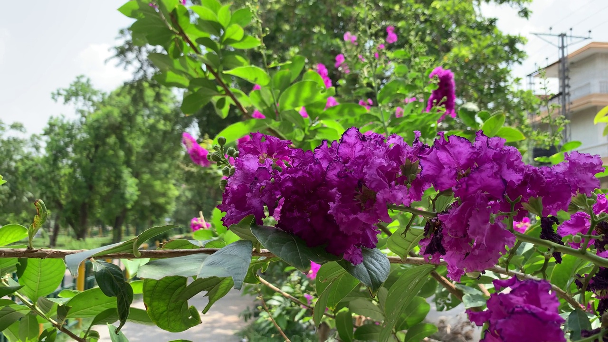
the flower stem seen at (413,210) depth value ... 12 inches
the green leaf seen at (115,248) length ... 3 inches
